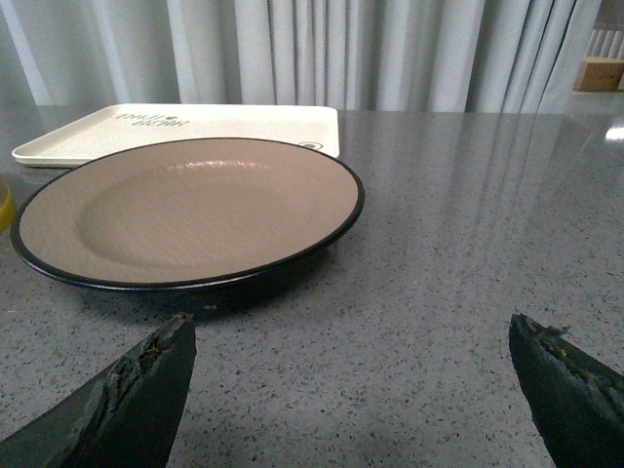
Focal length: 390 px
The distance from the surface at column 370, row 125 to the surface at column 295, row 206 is 34.9 centimeters.
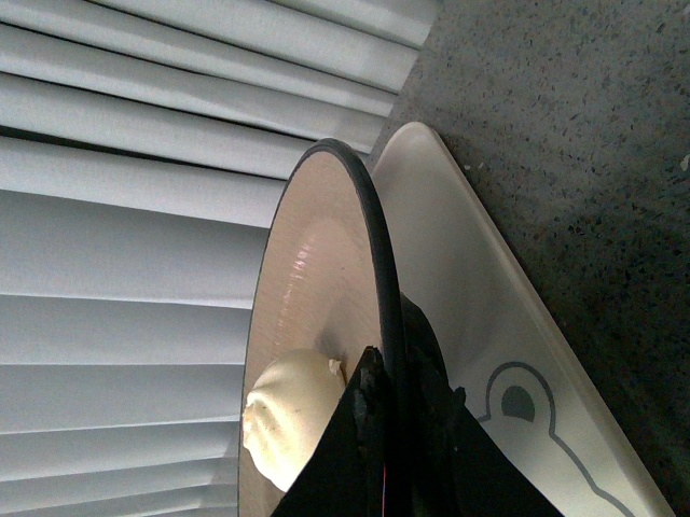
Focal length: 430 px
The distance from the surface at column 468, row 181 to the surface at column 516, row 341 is 8.5 centimeters.
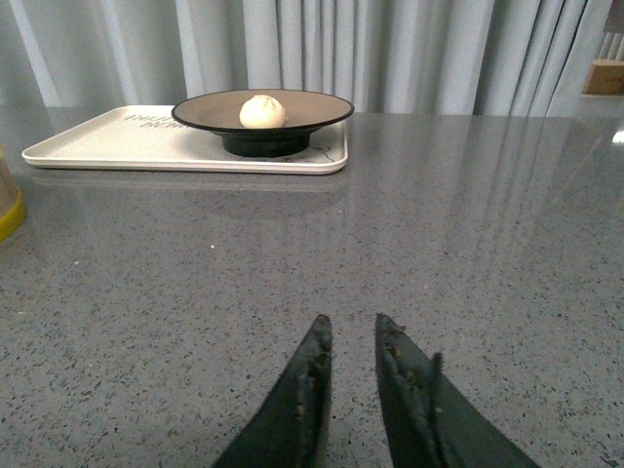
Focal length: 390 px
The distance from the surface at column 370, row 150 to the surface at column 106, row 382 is 40.5 centimeters.
